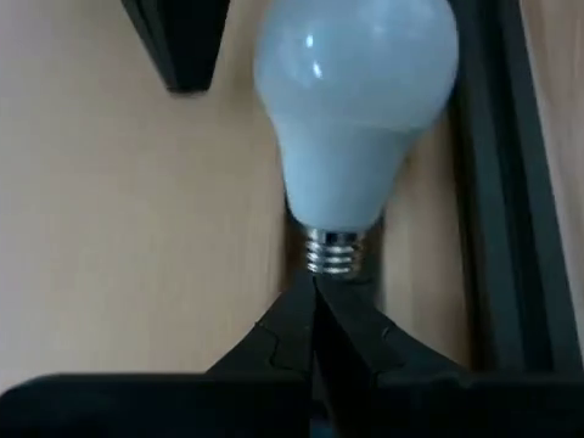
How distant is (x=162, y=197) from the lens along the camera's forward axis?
131 mm

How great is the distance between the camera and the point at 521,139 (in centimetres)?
12.1

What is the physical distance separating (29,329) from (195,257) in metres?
0.057

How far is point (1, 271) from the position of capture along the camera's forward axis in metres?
0.128

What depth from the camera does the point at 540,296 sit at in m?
0.108

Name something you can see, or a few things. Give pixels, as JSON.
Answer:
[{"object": "lightbulb", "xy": [353, 110]}]

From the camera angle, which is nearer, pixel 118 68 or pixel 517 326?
pixel 517 326

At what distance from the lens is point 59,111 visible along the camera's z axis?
14.9 cm

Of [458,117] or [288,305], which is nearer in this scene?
[288,305]

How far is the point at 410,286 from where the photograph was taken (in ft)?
0.379

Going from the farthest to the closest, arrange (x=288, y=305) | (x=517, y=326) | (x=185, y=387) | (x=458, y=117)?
1. (x=458, y=117)
2. (x=517, y=326)
3. (x=288, y=305)
4. (x=185, y=387)

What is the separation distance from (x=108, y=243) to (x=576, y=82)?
6.59 inches

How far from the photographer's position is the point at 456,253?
11.7 centimetres

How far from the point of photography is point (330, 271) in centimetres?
11.7

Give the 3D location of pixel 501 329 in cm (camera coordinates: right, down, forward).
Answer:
(5.4, 2.9, 10.3)

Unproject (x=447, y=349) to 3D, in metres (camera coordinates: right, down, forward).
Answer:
(0.042, 0.036, 0.108)

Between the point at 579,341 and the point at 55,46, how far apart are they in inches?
8.47

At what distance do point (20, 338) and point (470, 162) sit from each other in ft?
0.490
